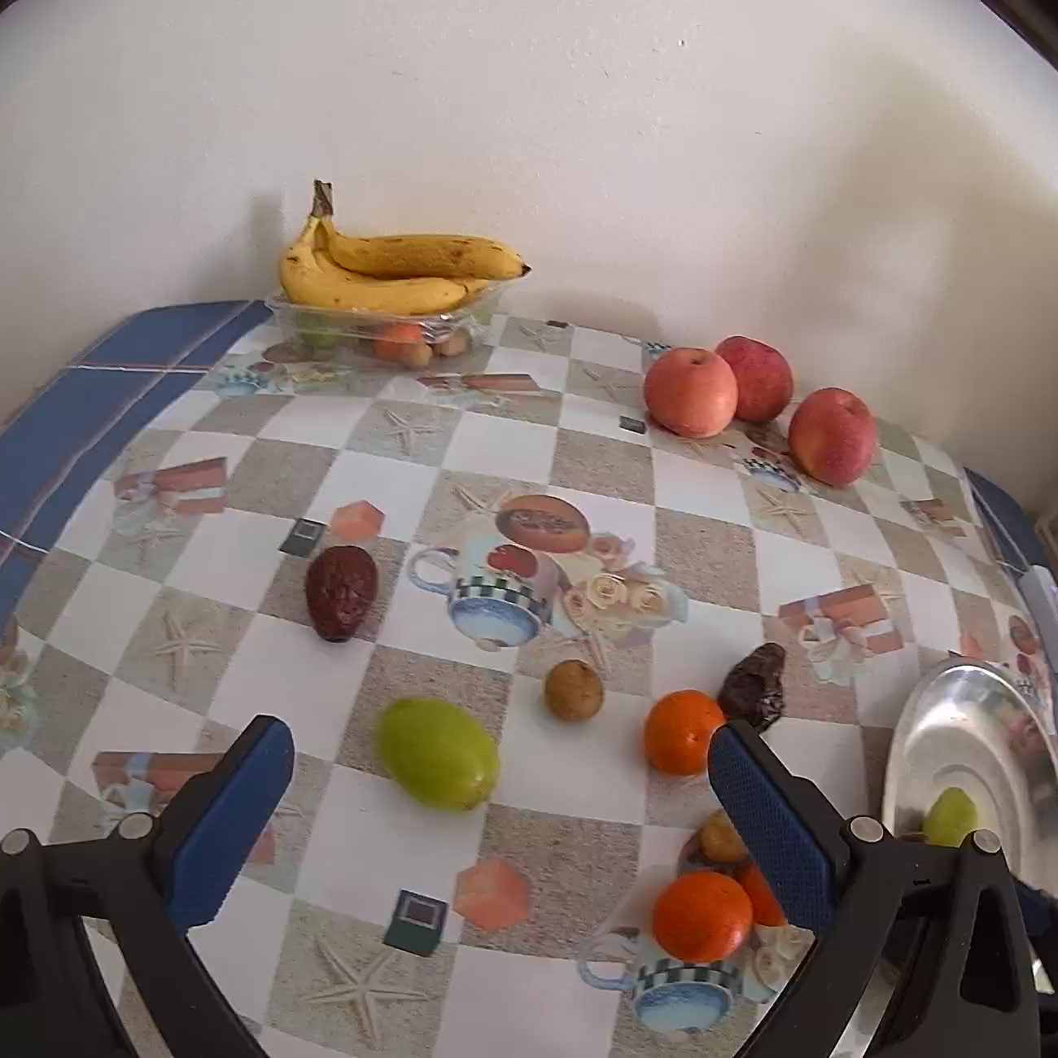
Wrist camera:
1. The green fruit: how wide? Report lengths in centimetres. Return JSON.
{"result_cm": 5.0}
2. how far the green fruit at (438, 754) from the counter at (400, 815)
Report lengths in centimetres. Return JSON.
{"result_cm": 4.1}
